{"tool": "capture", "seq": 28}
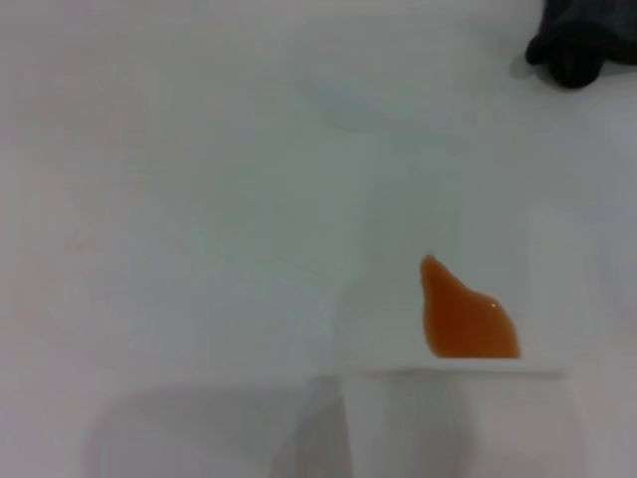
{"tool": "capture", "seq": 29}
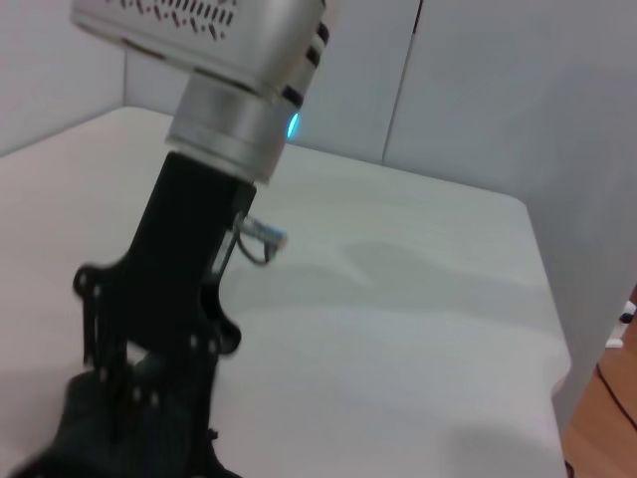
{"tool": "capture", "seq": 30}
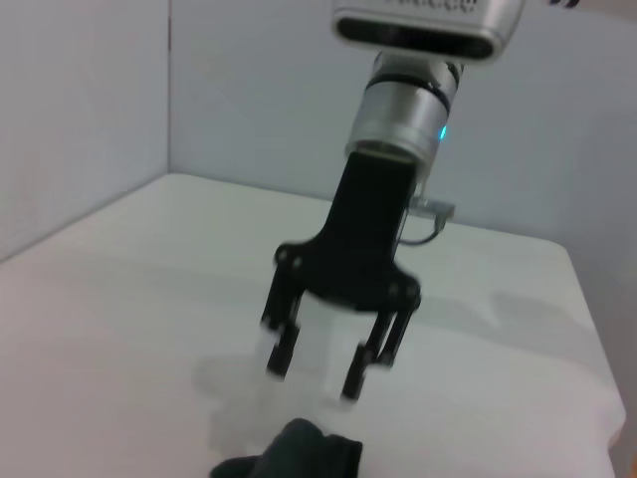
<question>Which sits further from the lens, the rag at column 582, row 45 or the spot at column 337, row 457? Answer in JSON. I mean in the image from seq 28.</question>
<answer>{"answer": "rag at column 582, row 45"}</answer>
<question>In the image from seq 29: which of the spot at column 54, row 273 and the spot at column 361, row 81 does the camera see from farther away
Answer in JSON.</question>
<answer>{"answer": "spot at column 361, row 81"}</answer>
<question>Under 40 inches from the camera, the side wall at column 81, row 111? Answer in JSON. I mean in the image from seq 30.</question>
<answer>{"answer": true}</answer>
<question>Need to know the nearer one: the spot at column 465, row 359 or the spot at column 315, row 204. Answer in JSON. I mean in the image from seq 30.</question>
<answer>{"answer": "spot at column 465, row 359"}</answer>
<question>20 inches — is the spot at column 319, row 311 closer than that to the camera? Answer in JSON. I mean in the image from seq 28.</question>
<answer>{"answer": true}</answer>
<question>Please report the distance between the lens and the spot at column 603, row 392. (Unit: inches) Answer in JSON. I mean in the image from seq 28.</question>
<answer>{"answer_in": 9.2}</answer>
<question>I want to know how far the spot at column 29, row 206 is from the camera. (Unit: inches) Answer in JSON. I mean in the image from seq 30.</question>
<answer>{"answer_in": 26.0}</answer>
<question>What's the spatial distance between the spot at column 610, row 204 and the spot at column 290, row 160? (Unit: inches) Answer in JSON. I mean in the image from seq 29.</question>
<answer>{"answer_in": 17.6}</answer>
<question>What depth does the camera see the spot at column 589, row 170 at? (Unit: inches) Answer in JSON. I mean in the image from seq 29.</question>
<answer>{"answer_in": 32.7}</answer>
